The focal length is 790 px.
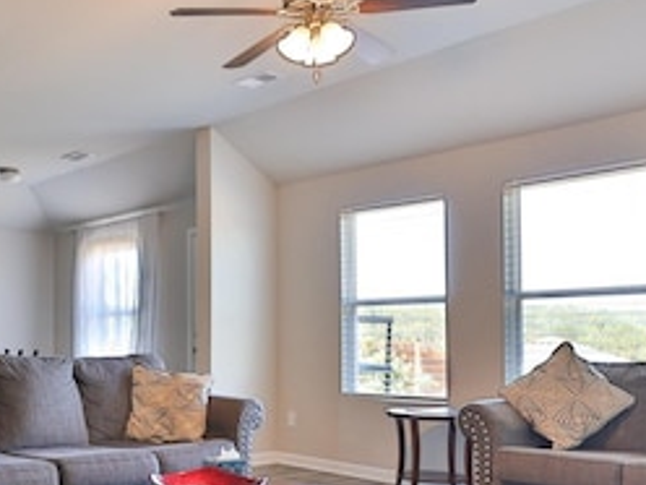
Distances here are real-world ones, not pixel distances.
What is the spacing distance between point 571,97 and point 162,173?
3308 millimetres

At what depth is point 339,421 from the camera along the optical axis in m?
6.27

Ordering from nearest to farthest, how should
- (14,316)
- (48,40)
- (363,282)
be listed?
(48,40)
(363,282)
(14,316)

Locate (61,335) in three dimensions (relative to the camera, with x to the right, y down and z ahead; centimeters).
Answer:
(-300, 105, 867)

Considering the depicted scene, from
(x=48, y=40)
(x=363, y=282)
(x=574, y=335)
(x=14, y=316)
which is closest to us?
(x=48, y=40)

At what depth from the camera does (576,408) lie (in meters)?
4.66

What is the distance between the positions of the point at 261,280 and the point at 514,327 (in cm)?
200

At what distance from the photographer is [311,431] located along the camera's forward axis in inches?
252

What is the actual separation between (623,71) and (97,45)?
2.90 meters

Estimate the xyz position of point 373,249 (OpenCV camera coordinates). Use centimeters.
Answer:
(34, 7, 635)

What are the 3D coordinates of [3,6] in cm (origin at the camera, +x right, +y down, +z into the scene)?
(-156, -116, 377)

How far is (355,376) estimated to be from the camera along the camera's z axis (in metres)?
6.29

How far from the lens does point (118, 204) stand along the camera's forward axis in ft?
25.5

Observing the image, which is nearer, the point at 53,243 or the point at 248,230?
the point at 248,230

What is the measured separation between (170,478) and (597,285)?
11.3ft

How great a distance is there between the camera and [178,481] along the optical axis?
2.67 meters

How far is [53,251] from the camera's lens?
29.1 feet

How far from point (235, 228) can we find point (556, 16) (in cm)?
271

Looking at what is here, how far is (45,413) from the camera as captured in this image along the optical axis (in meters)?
4.01

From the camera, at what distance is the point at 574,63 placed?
197 inches

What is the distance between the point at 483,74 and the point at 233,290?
2.35 metres

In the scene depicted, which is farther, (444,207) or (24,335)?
(24,335)

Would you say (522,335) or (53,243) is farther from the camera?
(53,243)
